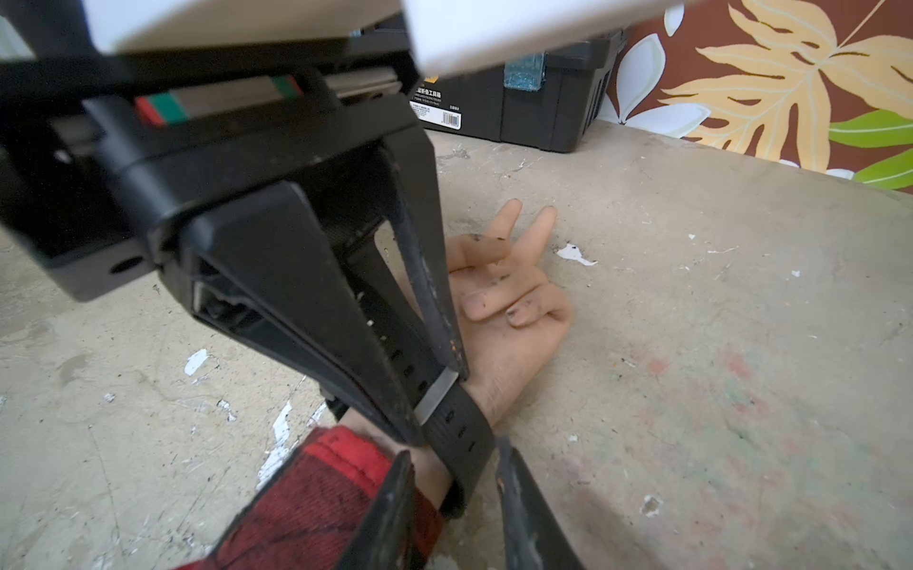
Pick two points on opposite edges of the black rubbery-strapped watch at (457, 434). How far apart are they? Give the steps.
Actual size ≈ 4.0 cm
Opposite edges: (441, 373), (472, 492)
Apparent size = √((472 − 441)² + (492 − 373)²) = 123 px
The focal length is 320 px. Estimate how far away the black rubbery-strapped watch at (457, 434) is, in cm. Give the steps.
Distance from the camera = focal length × actual size ÷ apparent size = 320 × 4.0 ÷ 123 = 10.4 cm
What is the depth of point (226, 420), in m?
0.17
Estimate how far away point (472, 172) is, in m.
0.38
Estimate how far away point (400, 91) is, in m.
0.11
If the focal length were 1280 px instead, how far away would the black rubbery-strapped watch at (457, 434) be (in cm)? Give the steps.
Distance from the camera = focal length × actual size ÷ apparent size = 1280 × 4.0 ÷ 123 = 41.6 cm
